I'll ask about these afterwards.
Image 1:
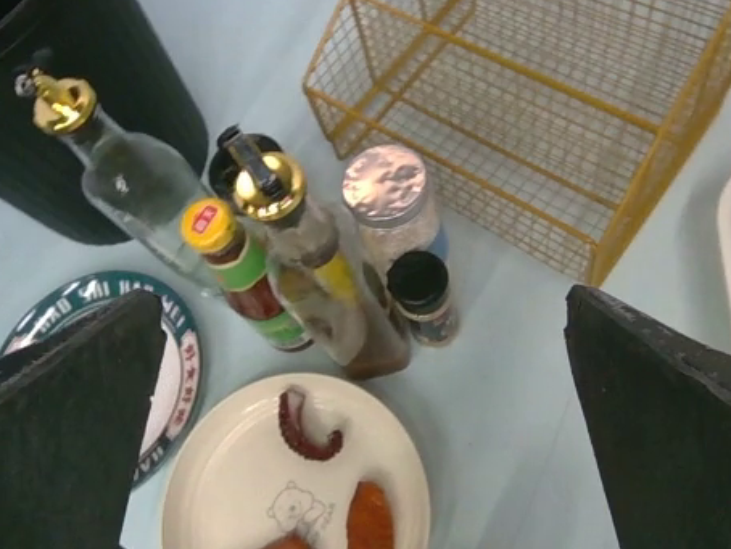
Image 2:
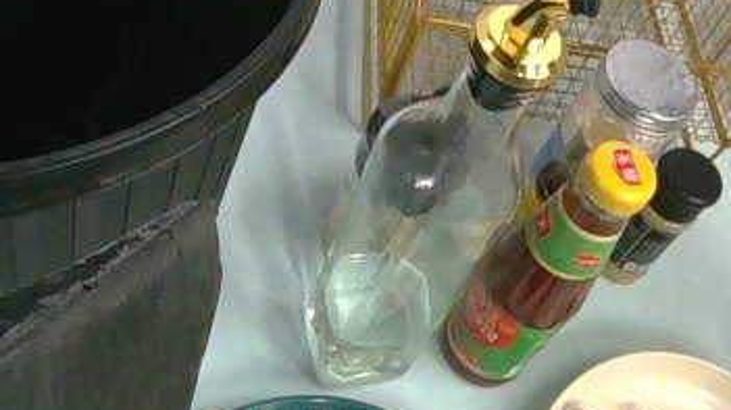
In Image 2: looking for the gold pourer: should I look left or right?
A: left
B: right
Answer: B: right
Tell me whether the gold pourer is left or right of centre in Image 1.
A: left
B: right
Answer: A: left
